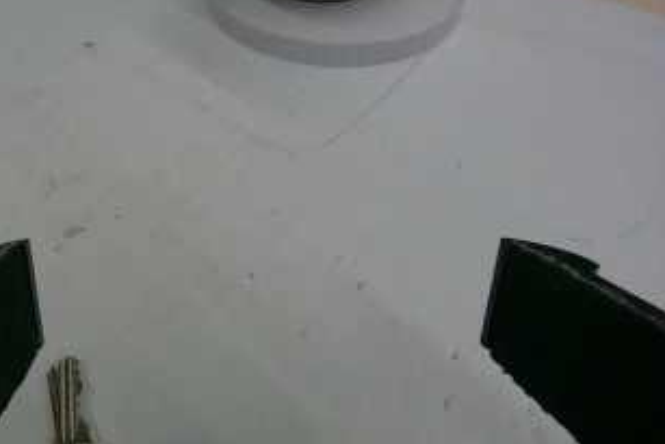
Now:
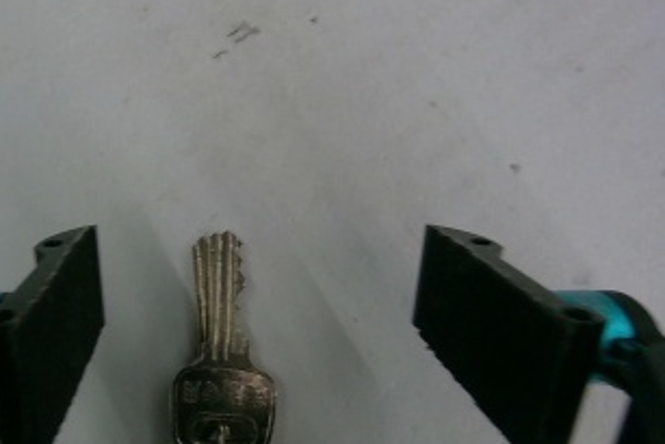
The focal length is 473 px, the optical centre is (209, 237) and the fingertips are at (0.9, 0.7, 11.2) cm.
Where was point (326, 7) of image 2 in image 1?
[123, 207]
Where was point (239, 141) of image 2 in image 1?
[75, 298]
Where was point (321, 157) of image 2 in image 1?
[130, 296]
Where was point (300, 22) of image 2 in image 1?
[108, 219]
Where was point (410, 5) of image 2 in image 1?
[174, 197]
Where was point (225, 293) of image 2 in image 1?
[68, 395]
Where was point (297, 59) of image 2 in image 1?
[109, 241]
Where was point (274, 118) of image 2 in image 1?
[97, 278]
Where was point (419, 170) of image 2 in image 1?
[193, 290]
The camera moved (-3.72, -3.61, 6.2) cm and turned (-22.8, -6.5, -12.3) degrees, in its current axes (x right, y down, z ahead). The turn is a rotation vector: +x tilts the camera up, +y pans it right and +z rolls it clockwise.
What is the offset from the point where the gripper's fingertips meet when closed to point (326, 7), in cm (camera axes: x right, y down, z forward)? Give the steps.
In image 1: (123, 207)
Lens distortion: small
Without the rotation = (123, 207) rotated by (22.8, 6.5, 12.3) degrees = (202, -9)
Parallax in x = 202 − 326 = -124 px
Pixels from centre = 202 − 209 = -7 px
Depth = (focal length × move right − pixels from centre × move ahead) ÷ parallax = (473 × (-3.72) − (-7) × 6.2) ÷ (-124) = (-1759.56 − (-43.4)) ÷ (-124) = -1716.16 ÷ (-124) = 13.8 cm
Right of the camera = (x − centre x) × depth ÷ focal length = (326 − 209) × 13.8 ÷ 473 = 3.4 cm
Down from the camera = (y − centre y) × depth ÷ focal length = (7 − 237) × 13.8 ÷ 473 = -6.7 cm
Offset = (right, down, depth) − fingertips = (3.4, -6.7, 13.8) − (0.9, 0.7, 11.2) = (2.5, -7.4, 2.6) cm
Would closing now pinch that exact spot? no
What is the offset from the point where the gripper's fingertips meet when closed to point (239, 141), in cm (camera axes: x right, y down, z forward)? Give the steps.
In image 1: (75, 298)
Lens distortion: small
Without the rotation = (75, 298) rotated by (22.8, 6.5, 12.3) degrees = (138, 83)
Parallax in x = 138 − 239 = -101 px
Pixels from centre = 138 − 209 = -71 px
Depth = (focal length × move right − pixels from centre × move ahead) ÷ parallax = (473 × (-3.72) − (-71) × 6.2) ÷ (-101) = (-1759.56 − (-440.2)) ÷ (-101) = -1319.36 ÷ (-101) = 13.1 cm
Right of the camera = (x − centre x) × depth ÷ focal length = (239 − 209) × 13.1 ÷ 473 = 0.8 cm
Down from the camera = (y − centre y) × depth ÷ focal length = (141 − 237) × 13.1 ÷ 473 = -2.7 cm
Offset = (right, down, depth) − fingertips = (0.8, -2.7, 13.1) − (0.9, 0.7, 11.2) = (-0.1, -3.4, 1.9) cm
Would closing now pinch that exact spot? no
